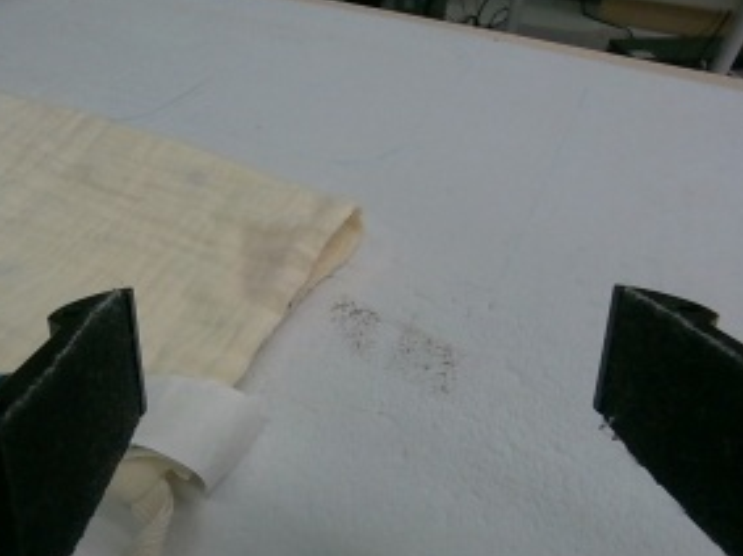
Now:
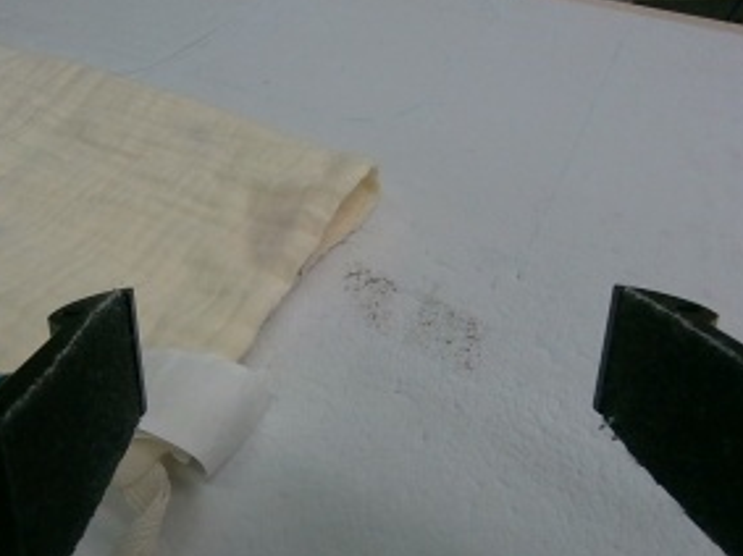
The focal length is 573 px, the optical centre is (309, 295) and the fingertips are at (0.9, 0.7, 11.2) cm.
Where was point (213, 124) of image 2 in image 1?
[209, 168]
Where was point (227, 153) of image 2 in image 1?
[222, 195]
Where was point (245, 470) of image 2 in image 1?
[241, 486]
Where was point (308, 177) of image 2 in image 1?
[297, 217]
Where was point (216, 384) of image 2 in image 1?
[214, 407]
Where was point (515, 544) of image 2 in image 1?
[487, 549]
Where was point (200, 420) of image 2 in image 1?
[200, 440]
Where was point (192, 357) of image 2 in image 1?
[192, 383]
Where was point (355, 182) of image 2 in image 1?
[341, 221]
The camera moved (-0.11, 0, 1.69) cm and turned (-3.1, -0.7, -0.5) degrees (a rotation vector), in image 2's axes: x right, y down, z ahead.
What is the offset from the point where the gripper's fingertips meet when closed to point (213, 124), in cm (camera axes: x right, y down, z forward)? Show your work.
Match in image 1: (209, 168)
Lens distortion: small, but the shift is too small to rely on once the turn is undone
Estimated depth ≈ 23.3 cm
Right of the camera = (x - centre x) · depth / focal length = (213 - 309) · 23.3 / 573 = -3.9 cm
Down from the camera = (y - centre y) · depth / focal length = (124 - 295) · 23.3 / 573 = -7.0 cm
From the fingertips = (right, down, depth) - fingertips = (-3.9, -7.0, 23.3) - (0.9, 0.7, 11.2) = (-4.8, -7.7, 12.1) cm
Between the fingers? no
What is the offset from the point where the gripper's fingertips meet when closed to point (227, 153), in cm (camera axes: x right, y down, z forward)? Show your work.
Match in image 1: (222, 195)
Lens distortion: small
With the camera's turn undone = (222, 195) rotated by (3.1, 0.7, 0.5) degrees = (229, 162)
Shift in y = 162 - 153 = 9 px, too small to triangulate
Estimated depth ≈ 22.3 cm
Right of the camera = (x - centre x) · depth / focal length = (227 - 309) · 22.3 / 573 = -3.2 cm
Down from the camera = (y - centre y) · depth / focal length = (153 - 295) · 22.3 / 573 = -5.5 cm
From the fingertips = (right, down, depth) - fingertips = (-3.2, -5.5, 22.3) - (0.9, 0.7, 11.2) = (-4.1, -6.2, 11.1) cm
Between the fingers? no
